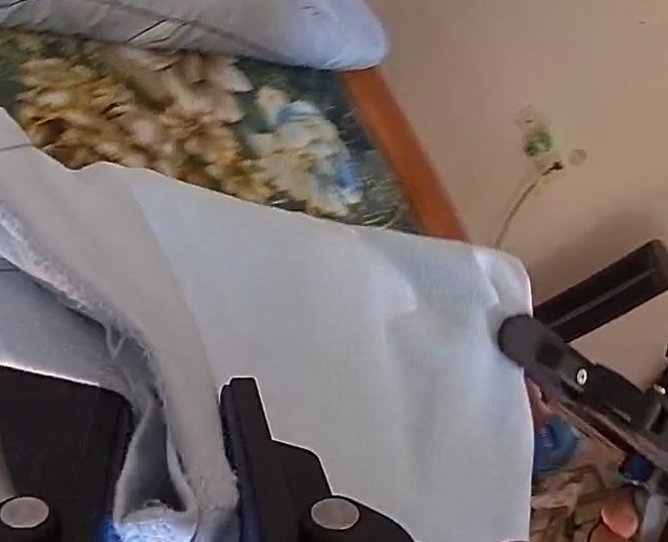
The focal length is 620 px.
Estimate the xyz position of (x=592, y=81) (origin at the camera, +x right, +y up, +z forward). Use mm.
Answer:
(822, 545, 1731)

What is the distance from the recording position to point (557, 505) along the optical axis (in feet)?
5.760

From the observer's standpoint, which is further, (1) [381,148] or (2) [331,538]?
(1) [381,148]

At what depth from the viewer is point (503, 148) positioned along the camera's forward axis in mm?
1930

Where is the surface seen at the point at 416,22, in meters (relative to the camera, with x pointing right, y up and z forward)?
(0.312, 0.818, 1.975)

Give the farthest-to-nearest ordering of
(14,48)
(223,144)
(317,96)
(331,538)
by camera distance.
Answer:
(317,96) > (223,144) > (14,48) > (331,538)

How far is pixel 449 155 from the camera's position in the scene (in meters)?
2.031

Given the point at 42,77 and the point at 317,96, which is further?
the point at 317,96

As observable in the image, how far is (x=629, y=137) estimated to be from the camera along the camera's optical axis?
5.606 feet

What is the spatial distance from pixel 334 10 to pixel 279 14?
0.517ft

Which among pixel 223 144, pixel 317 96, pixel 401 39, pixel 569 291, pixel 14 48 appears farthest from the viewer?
pixel 401 39

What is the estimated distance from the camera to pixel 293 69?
0.884m

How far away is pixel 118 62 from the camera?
60.3 cm

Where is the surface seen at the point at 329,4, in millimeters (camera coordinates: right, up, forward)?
(9, 413, 914)

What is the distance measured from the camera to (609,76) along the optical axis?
1696mm

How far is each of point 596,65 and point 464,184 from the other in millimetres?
593

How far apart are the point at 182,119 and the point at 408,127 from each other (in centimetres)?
56.6

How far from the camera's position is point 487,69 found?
1.892 meters

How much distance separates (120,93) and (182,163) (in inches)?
3.82

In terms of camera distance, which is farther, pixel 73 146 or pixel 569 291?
pixel 569 291

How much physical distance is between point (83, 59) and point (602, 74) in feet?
5.319

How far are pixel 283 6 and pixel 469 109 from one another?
1287 mm

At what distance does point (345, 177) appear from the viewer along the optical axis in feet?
2.778
